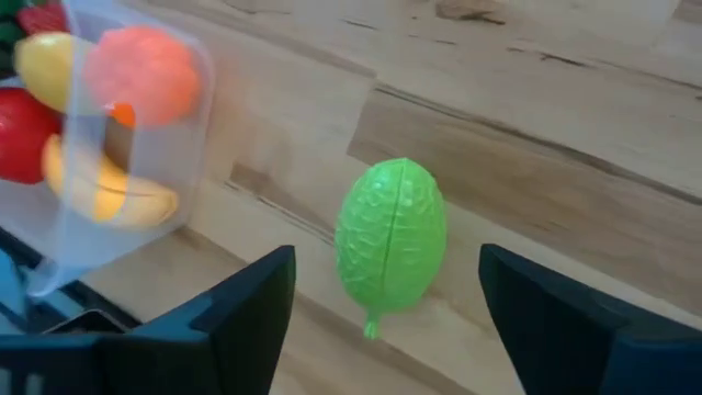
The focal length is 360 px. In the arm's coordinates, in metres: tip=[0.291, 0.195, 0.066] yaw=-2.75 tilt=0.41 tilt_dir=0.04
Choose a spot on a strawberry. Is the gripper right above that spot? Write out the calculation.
Strawberry: at (40, 18)
Spot straight below the gripper: (417, 225)
Error right in the image ≈ -0.223 m
Error up in the image ≈ 0.097 m
Image right, in the arm's axes = (cos(yaw), sin(yaw)) = (cos(-2.75), sin(-2.75)) = (-0.924, -0.382)
Image up, in the arm's axes = (-sin(yaw), cos(yaw)) = (0.382, -0.924)
Move = error right × image right + error up × image up = -0.223 × (-0.924, -0.382) + 0.097 × (0.382, -0.924) = (0.243, -0.004) m
Goal = tip + move = (0.291, 0.195) + (0.243, -0.004) = (0.534, 0.191) m
Distance to move = √(0.243² + (-0.004)²) = 0.243 m
Lined up (within 0.02 m)? 0.243 ≥ 0.02, so no
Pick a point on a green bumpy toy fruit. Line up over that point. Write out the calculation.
Green bumpy toy fruit: at (391, 226)
Spot straight below the gripper: (417, 225)
Error right in the image ≈ -0.010 m
Error up in the image ≈ -0.001 m
Image right, in the arm's axes = (cos(yaw), sin(yaw)) = (cos(-2.75), sin(-2.75)) = (-0.924, -0.382)
Image up, in the arm's axes = (-sin(yaw), cos(yaw)) = (0.382, -0.924)
Move = error right × image right + error up × image up = -0.010 × (-0.924, -0.382) + (-0.001) × (0.382, -0.924) = (0.009, 0.005) m
Goal = tip + move = (0.291, 0.195) + (0.009, 0.005) = (0.300, 0.200) m
Distance to move = √(0.009² + 0.005²) = 0.010 m
Lined up before the move (within 0.02 m)? 0.010 < 0.02, so yes
